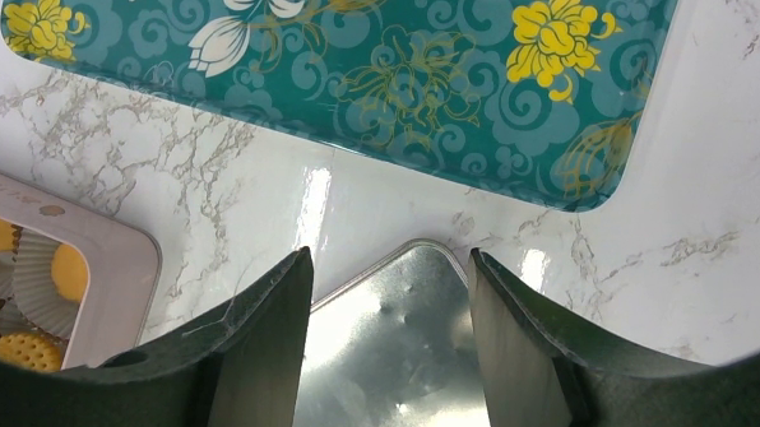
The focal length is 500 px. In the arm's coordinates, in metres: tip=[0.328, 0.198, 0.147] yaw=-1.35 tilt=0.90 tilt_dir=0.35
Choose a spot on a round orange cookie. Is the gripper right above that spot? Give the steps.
Round orange cookie: pixel (27, 349)
Where the gripper would land: (430, 237)
Offset right in the image ≈ -0.230 m
Offset up in the image ≈ -0.062 m
Image right, in the arm's axes = (cos(yaw), sin(yaw)) = (cos(-1.35), sin(-1.35)) = (0.219, -0.976)
Image up, in the arm's axes = (-sin(yaw), cos(yaw)) = (0.976, 0.219)
Move = offset right × image right + offset up × image up = -0.230 × (0.219, -0.976) + (-0.062) × (0.976, 0.219) = (-0.111, 0.211) m
Goal = tip + move = (0.328, 0.198) + (-0.111, 0.211) = (0.217, 0.409) m
Distance to move = √((-0.111)² + 0.211²) = 0.238 m
Lined up (within 0.02 m)? 0.238 ≥ 0.02, so no
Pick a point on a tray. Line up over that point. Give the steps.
Tray: pixel (489, 63)
Where the gripper would land: (430, 237)
Offset right in the image ≈ 0.034 m
Offset up in the image ≈ 0.095 m
Image right, in the arm's axes = (cos(yaw), sin(yaw)) = (cos(-1.35), sin(-1.35)) = (0.219, -0.976)
Image up, in the arm's axes = (-sin(yaw), cos(yaw)) = (0.976, 0.219)
Move = offset right × image right + offset up × image up = 0.034 × (0.219, -0.976) + 0.095 × (0.976, 0.219) = (0.100, -0.012) m
Goal = tip + move = (0.328, 0.198) + (0.100, -0.012) = (0.428, 0.186) m
Distance to move = √(0.100² + (-0.012)²) = 0.101 m
Lined up already (within 0.02 m)? 0.101 ≥ 0.02, so no
